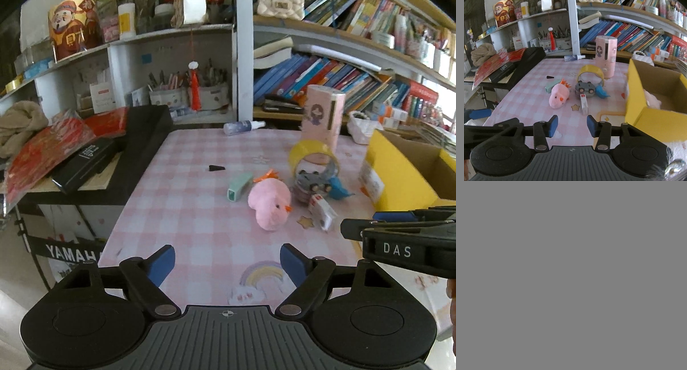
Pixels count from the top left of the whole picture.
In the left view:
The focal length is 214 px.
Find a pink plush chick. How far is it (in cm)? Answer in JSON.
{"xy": [270, 203], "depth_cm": 28.2}
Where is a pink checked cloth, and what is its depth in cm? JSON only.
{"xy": [185, 213], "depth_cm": 32.8}
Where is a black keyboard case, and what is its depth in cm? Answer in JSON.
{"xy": [147, 122], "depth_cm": 51.1}
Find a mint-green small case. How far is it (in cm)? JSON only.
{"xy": [239, 187], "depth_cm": 34.6}
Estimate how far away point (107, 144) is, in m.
0.407
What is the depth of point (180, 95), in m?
0.682
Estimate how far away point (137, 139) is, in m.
0.456
